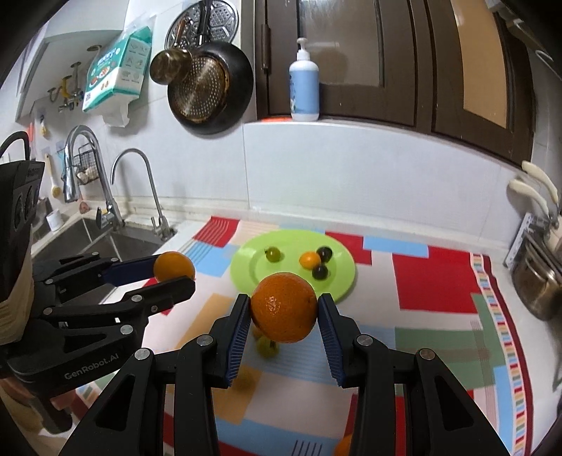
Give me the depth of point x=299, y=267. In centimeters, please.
Roughly 38.9 centimeters.
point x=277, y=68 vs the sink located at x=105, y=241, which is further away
The sink located at x=105, y=241 is further.
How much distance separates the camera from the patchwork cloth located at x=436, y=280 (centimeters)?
Its depth is about 33.9 centimeters.
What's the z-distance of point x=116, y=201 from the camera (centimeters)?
About 65.5 centimeters from the camera.
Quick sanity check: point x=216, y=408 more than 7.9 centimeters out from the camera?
yes
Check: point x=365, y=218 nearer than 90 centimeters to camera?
yes
